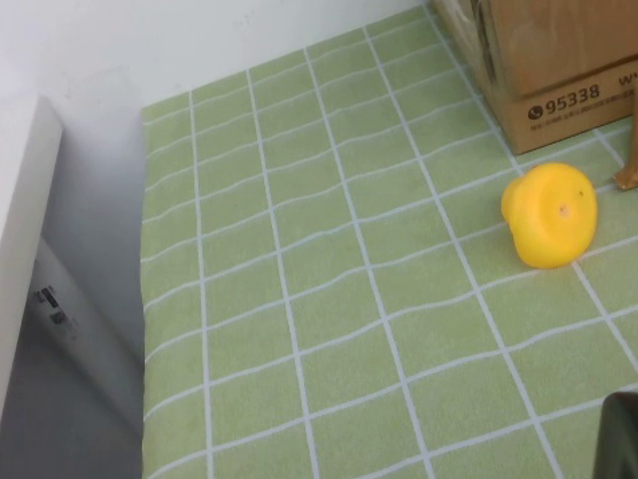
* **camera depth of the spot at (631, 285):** 37 centimeters
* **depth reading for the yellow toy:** 38 centimeters
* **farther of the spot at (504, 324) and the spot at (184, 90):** the spot at (184, 90)
